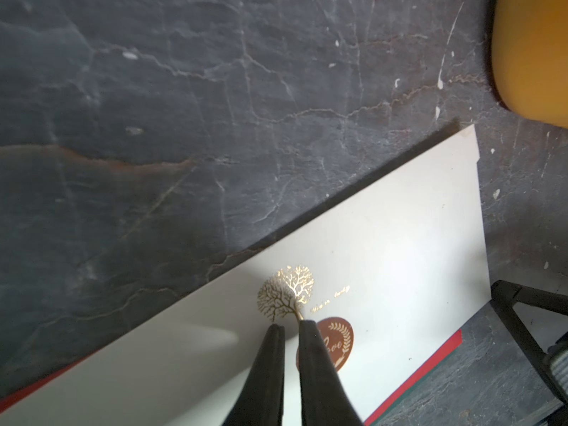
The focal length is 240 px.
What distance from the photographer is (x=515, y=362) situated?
0.202 m

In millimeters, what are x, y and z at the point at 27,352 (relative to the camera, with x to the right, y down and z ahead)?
(-71, 36, 70)

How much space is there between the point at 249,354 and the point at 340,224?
2.40 inches

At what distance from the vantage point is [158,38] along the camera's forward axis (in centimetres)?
6.7

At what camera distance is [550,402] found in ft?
0.838

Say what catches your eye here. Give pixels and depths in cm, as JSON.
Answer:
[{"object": "flat cream paper envelope", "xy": [377, 239], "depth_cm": 11.0}]

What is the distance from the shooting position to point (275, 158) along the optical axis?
8.6cm

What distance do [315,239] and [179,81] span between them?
0.228 ft

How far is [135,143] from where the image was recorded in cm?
7.0

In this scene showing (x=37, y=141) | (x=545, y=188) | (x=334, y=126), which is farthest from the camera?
(x=545, y=188)

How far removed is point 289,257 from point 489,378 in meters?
0.213

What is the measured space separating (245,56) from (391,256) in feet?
0.334

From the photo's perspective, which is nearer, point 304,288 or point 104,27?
point 104,27

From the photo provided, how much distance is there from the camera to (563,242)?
0.655 ft

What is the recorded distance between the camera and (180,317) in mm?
85

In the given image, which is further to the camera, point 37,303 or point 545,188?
point 545,188

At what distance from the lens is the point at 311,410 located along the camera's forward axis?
6.3 centimetres

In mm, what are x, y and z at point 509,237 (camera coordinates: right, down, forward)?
(158, 16, 161)
